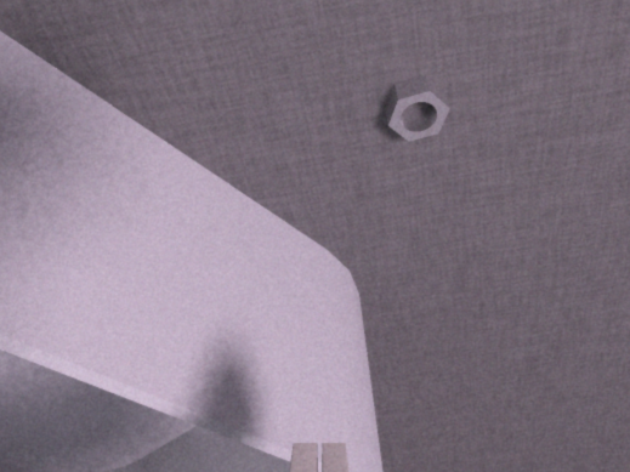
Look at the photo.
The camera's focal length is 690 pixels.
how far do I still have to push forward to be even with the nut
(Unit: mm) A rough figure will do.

114

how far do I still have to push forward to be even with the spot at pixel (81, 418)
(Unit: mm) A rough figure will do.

143

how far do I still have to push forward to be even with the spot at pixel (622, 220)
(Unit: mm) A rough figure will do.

135

